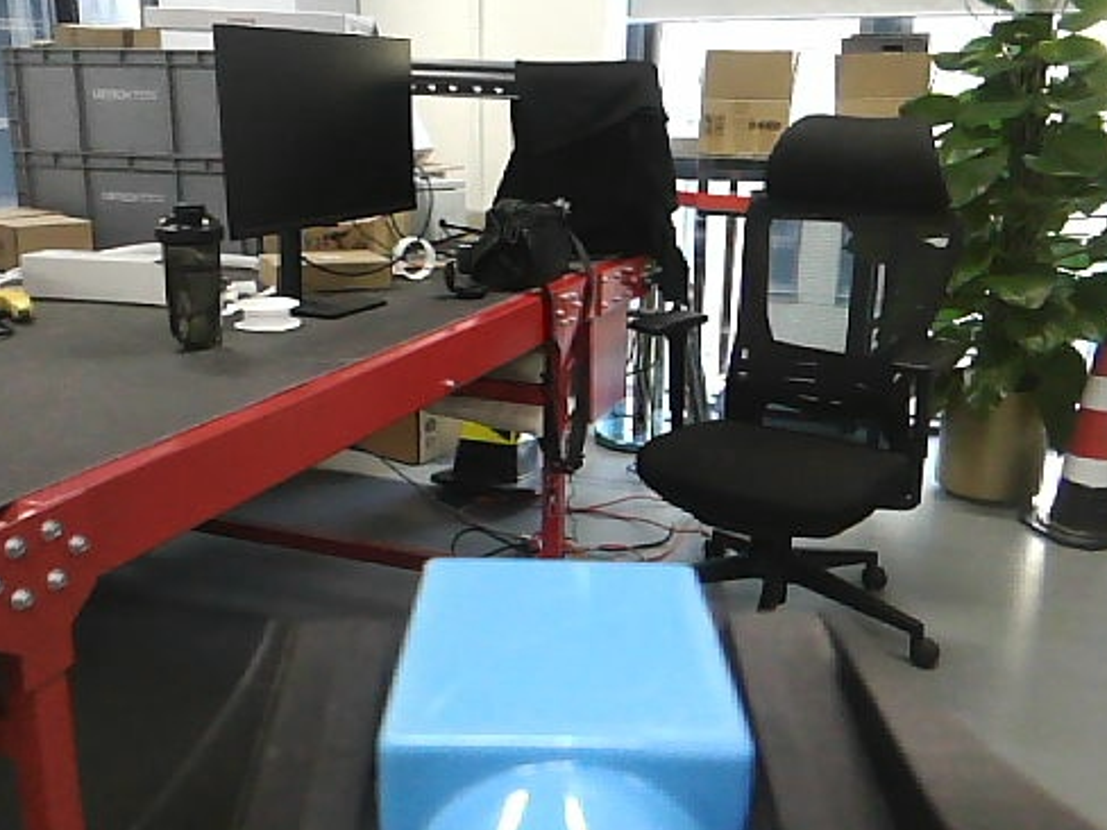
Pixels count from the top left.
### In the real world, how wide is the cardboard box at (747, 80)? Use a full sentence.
The real-world width of the cardboard box at (747, 80) is close to 9.6 in.

